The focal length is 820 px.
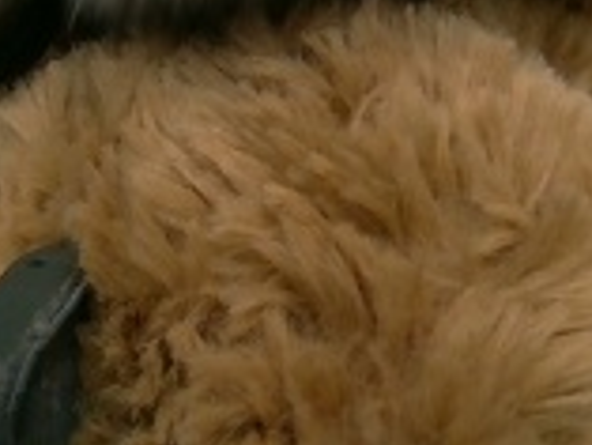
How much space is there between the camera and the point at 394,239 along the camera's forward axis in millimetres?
84

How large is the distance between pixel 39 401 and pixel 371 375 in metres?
0.031

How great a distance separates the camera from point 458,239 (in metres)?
0.084

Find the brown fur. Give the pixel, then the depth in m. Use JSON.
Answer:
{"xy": [352, 352], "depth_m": 0.079}

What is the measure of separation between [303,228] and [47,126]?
0.112 ft

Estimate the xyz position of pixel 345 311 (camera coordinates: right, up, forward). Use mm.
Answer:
(5, -9, 81)

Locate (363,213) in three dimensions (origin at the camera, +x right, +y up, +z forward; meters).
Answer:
(0.007, 0.001, 0.085)

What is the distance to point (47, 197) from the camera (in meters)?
0.094

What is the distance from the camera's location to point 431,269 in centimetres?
8.3

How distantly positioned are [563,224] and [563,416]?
2.0 centimetres

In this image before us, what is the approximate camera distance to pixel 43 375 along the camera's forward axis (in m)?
0.075

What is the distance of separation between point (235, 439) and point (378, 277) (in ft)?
0.069

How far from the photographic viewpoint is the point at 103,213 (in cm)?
8.8

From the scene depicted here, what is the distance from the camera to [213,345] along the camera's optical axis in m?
0.080

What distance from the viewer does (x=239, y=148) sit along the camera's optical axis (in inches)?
3.48
